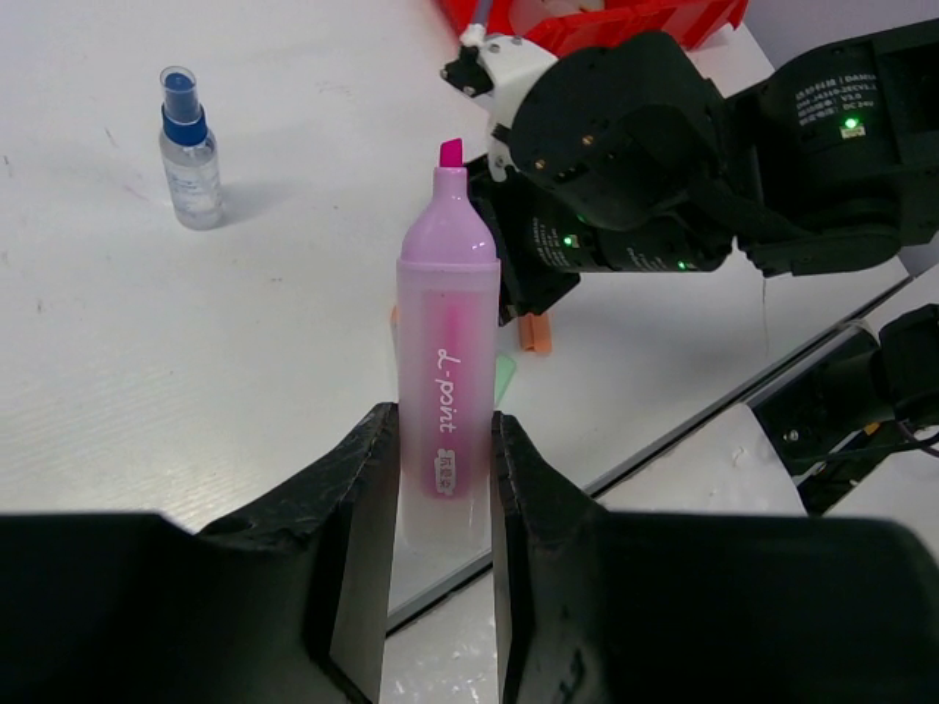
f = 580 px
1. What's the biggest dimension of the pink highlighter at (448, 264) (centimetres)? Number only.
9.7
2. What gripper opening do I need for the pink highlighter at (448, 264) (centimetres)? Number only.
2.2
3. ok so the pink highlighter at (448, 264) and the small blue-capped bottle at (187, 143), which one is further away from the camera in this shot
small blue-capped bottle
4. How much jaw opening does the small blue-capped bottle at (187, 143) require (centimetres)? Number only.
3.1
